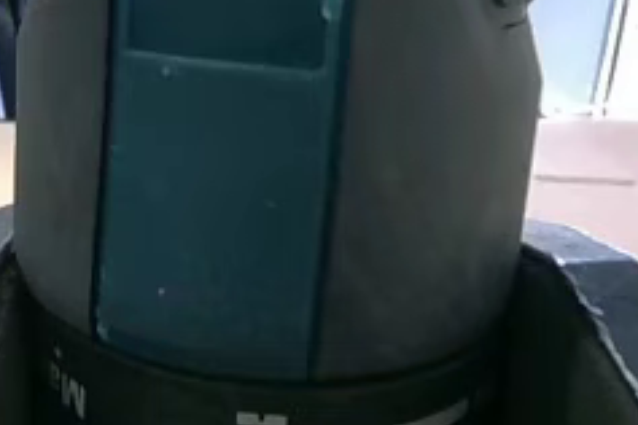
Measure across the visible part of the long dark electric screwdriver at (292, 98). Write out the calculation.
Real size ≈ 3.4 cm
Opposite edges: (23, 86), (536, 110)
Apparent size = √((536 - 23)² + (110 - 86)²) = 514 px
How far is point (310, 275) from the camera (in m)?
0.067
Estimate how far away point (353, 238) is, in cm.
6.7
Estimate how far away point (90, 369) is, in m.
0.074
